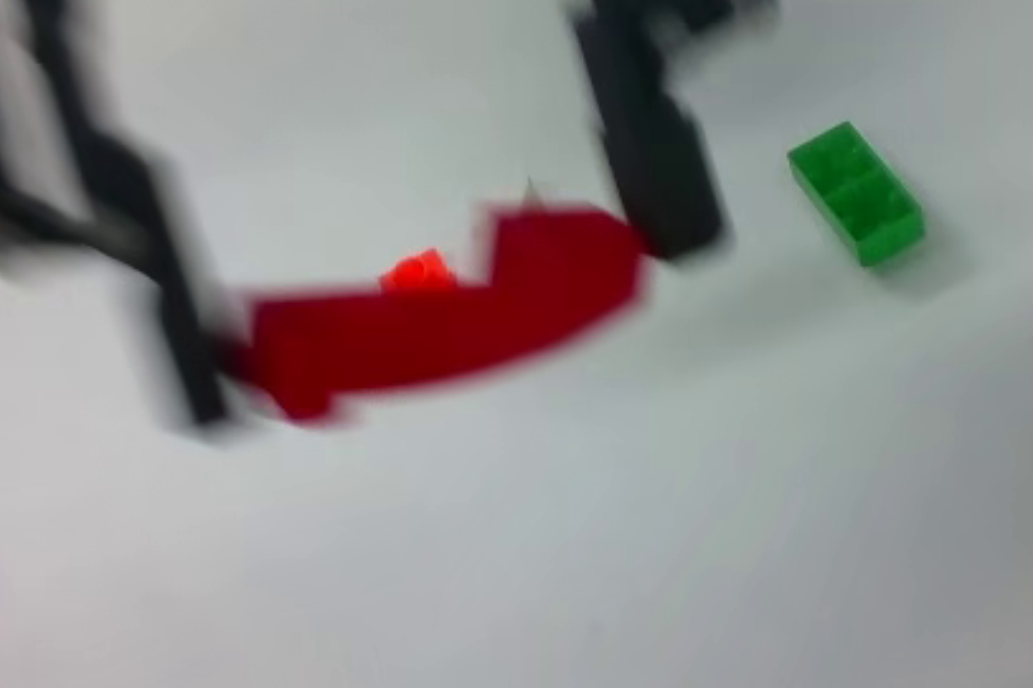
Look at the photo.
In the real world, how wide is the green block? Give it in millimetres. Use a full sentence.
The green block is approximately 16 millimetres in width.
longest dimension the green block
Give it in millimetres. Use a full sentence.
The estimated length of the green block is 32 millimetres.
